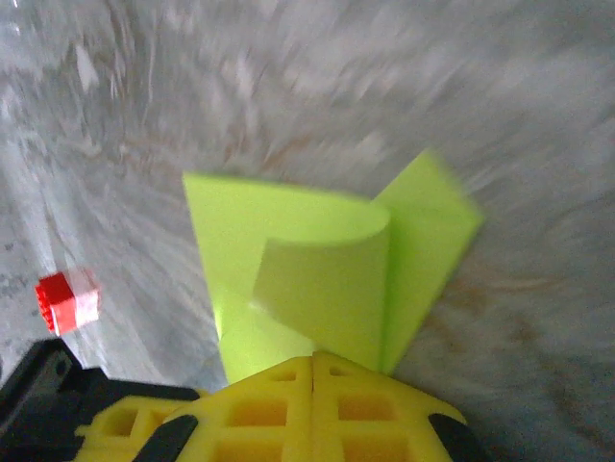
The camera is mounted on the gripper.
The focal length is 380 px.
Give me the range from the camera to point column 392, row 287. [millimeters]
It's 70 millimeters away.
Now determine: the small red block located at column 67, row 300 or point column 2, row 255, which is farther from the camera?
Looks like point column 2, row 255.
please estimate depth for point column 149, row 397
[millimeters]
It's about 136 millimeters away.
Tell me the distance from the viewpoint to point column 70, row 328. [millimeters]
376 millimeters.
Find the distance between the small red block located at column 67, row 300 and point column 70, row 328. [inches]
approx 2.1 inches
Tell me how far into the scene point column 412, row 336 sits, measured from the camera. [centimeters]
It's roughly 7.1 centimeters from the lens.
